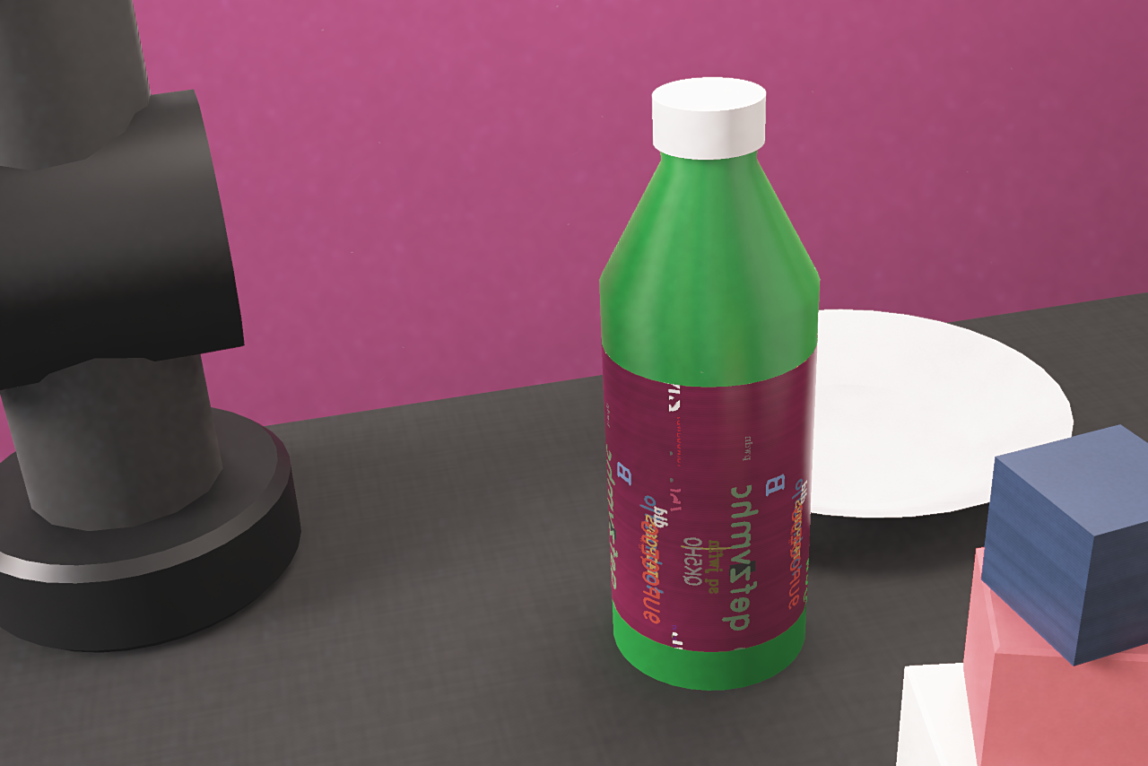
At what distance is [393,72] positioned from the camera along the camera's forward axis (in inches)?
29.15

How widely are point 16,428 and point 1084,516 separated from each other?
1.120 ft

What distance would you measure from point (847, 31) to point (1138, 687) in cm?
59.7

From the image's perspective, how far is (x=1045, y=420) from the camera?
0.52 metres

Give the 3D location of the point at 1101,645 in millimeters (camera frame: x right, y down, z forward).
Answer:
(93, 46, 246)

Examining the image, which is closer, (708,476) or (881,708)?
(708,476)

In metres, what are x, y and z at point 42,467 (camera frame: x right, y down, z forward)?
(-0.172, 0.027, 0.450)

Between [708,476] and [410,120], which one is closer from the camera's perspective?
[708,476]

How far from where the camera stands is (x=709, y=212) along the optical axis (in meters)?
0.37

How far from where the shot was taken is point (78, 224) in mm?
404

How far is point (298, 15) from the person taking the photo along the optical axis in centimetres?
71.6

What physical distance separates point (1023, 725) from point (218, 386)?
61.6 cm

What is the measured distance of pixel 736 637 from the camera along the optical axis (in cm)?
41.7

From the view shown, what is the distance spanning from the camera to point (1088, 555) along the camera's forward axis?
23.6cm

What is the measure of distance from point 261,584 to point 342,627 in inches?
1.32

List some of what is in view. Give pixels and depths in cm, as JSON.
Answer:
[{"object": "bottle", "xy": [709, 402], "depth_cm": 37.8}]

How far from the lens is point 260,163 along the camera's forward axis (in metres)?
0.75

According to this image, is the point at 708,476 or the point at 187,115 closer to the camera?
the point at 708,476
